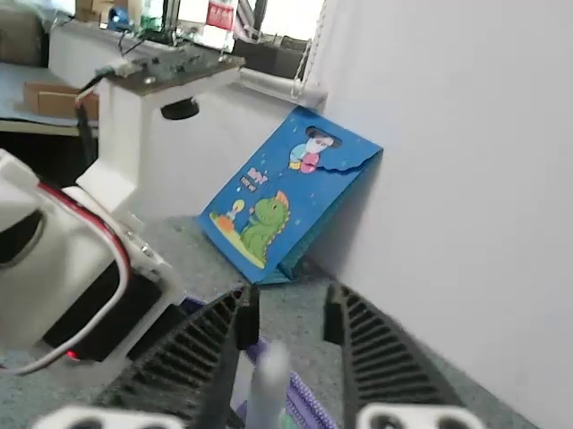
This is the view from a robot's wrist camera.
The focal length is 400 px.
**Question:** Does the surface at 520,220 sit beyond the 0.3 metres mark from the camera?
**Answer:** yes

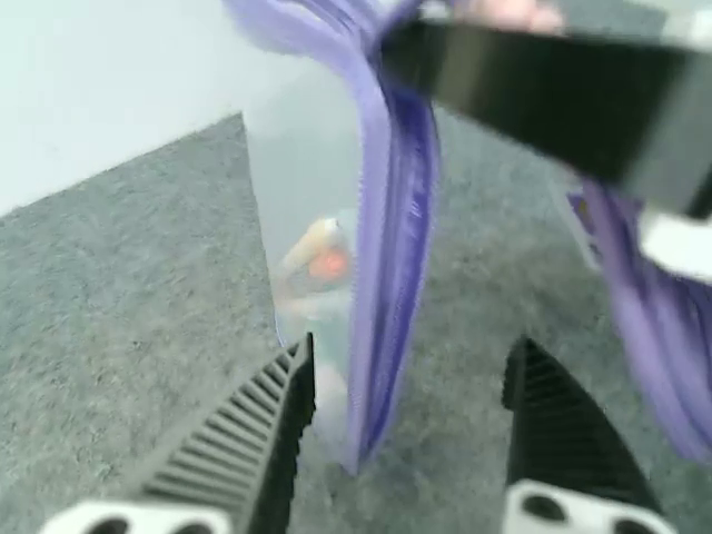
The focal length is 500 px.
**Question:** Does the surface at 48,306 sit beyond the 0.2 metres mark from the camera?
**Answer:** yes

